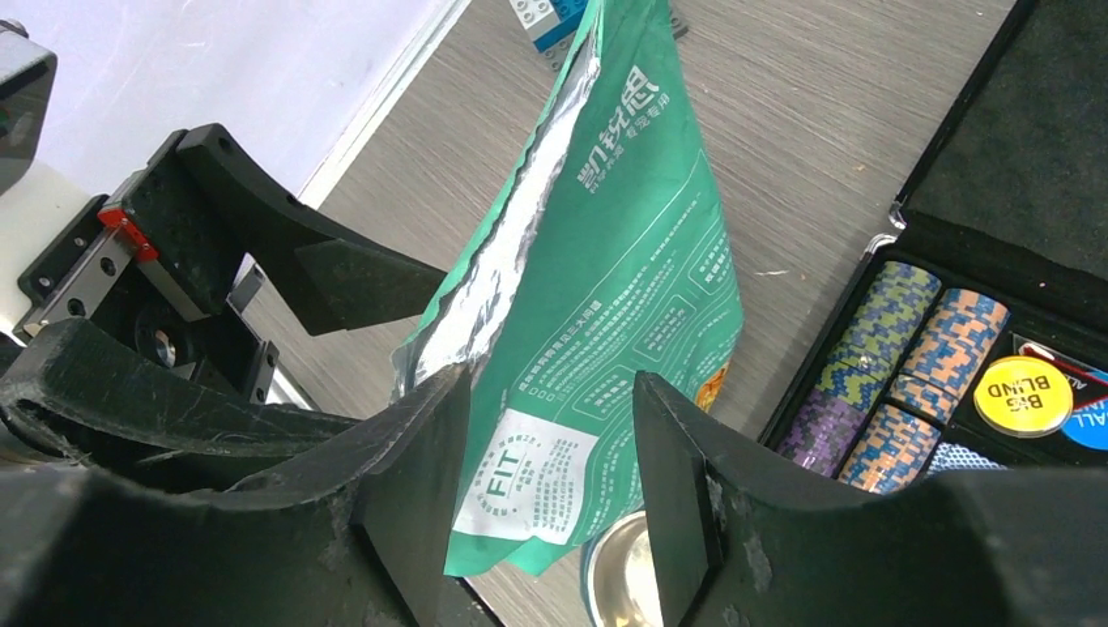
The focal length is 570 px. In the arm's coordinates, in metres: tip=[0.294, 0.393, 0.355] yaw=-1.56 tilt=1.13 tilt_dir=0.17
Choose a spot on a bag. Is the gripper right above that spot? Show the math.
Bag: at (589, 286)
Where the gripper would land: (691, 423)
Offset right in the image ≈ -0.003 m
Offset up in the image ≈ 0.040 m
Image right, in the arm's axes = (cos(yaw), sin(yaw)) = (cos(-1.56), sin(-1.56)) = (0.011, -1.000)
Image up, in the arm's axes = (-sin(yaw), cos(yaw)) = (1.000, 0.011)
Move = offset right × image right + offset up × image up = -0.003 × (0.011, -1.000) + 0.040 × (1.000, 0.011) = (0.040, 0.003) m
New position = tip + move = (0.294, 0.393) + (0.040, 0.003) = (0.334, 0.396) m
Length of the move = √(0.040² + 0.003²) = 0.040 m
Lined up (within 0.02 m)? 0.040 ≥ 0.02, so no
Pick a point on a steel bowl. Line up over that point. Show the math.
Steel bowl: at (621, 584)
Where the gripper would land: (691, 423)
Offset right in the image ≈ -0.053 m
Offset up in the image ≈ -0.120 m
Image right, in the arm's axes = (cos(yaw), sin(yaw)) = (cos(-1.56), sin(-1.56)) = (0.011, -1.000)
Image up, in the arm's axes = (-sin(yaw), cos(yaw)) = (1.000, 0.011)
Move = offset right × image right + offset up × image up = -0.053 × (0.011, -1.000) + (-0.120) × (1.000, 0.011) = (-0.121, 0.052) m
New position = tip + move = (0.294, 0.393) + (-0.121, 0.052) = (0.173, 0.445) m
Length of the move = √((-0.121)² + 0.052²) = 0.132 m
Lined up to begin with (within 0.02 m)? 0.132 ≥ 0.02, so no
